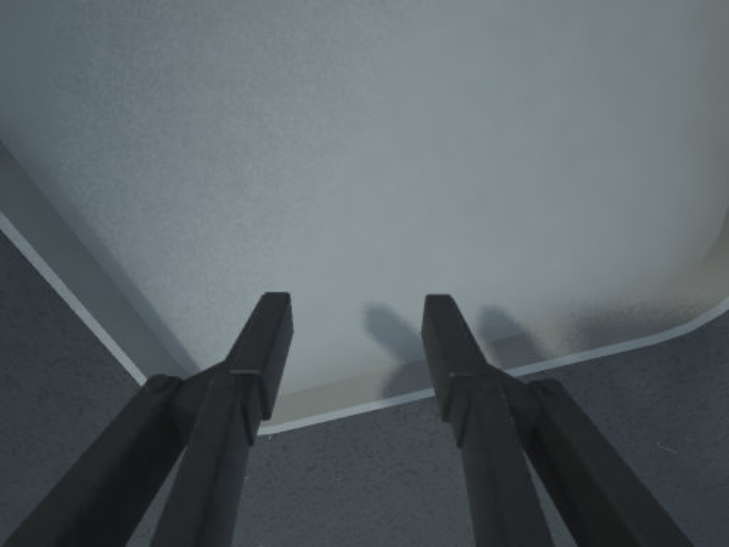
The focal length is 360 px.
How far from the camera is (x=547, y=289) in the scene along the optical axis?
0.537ft

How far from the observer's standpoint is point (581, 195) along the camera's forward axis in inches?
5.60

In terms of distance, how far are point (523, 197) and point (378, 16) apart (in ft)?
0.27

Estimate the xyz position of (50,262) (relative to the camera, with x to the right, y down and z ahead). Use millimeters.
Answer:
(-120, -4, 138)

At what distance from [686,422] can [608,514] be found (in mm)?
216

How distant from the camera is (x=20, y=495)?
9.84 inches

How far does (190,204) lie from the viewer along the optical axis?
0.14 metres

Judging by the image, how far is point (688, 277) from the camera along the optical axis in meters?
0.16

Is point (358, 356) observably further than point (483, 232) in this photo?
Yes

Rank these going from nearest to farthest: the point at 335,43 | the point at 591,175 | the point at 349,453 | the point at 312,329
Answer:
the point at 335,43 → the point at 591,175 → the point at 312,329 → the point at 349,453

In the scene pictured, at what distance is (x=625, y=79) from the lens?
0.12m

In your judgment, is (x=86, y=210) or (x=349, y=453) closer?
(x=86, y=210)

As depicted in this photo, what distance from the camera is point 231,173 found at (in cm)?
13.9

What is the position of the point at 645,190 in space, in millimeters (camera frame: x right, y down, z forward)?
(110, -33, 141)

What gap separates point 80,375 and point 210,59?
179 mm

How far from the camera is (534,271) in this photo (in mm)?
159

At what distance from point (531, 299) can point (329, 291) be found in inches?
3.68
